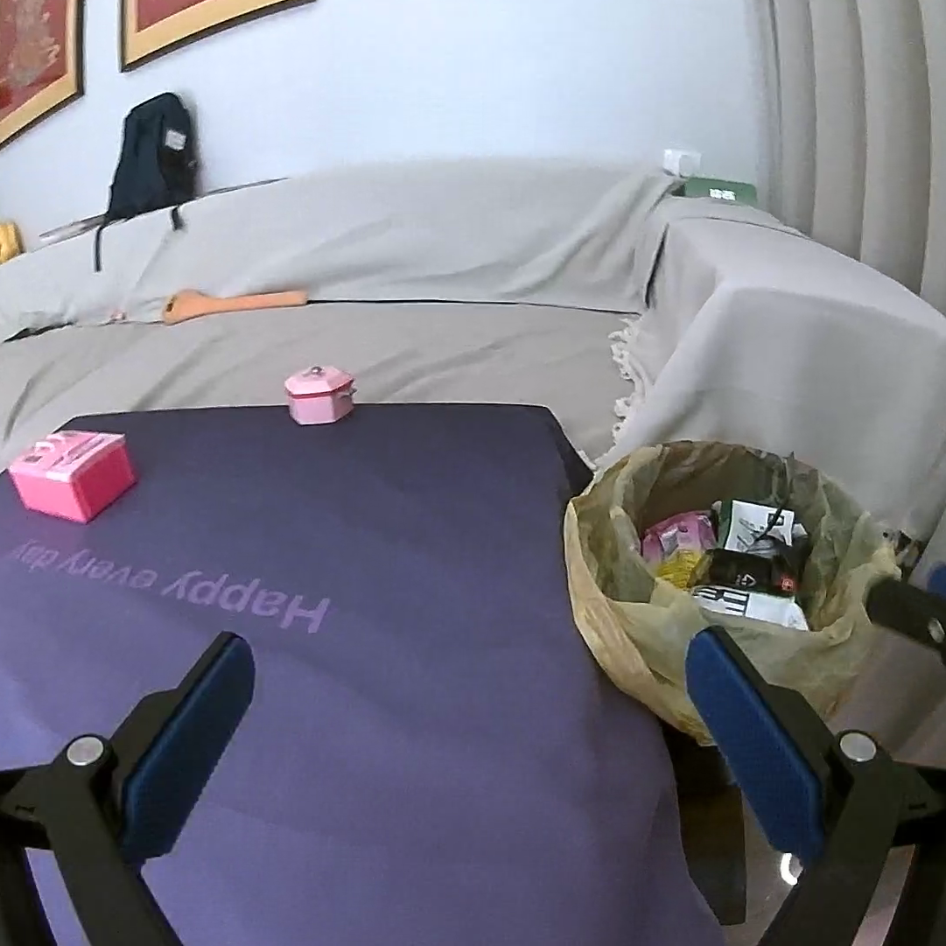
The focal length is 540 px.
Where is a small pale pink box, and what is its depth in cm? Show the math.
Pixel: (321, 395)
Edge pixels: (286, 398), (354, 391)
Apparent size = sqrt((354 - 286)**2 + (398 - 391)**2) = 68 px
True size ~ 6.5 cm
Distance = focal length * true size / apparent size = 540 * 6.5 / 68 = 51.6 cm
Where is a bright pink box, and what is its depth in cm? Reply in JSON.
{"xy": [73, 473], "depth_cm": 33.4}
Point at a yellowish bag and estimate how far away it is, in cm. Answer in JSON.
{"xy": [649, 625], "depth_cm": 26.4}
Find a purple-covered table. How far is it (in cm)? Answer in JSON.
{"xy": [387, 634], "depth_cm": 26.4}
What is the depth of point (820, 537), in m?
0.366
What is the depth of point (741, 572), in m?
0.294
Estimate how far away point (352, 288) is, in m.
1.031
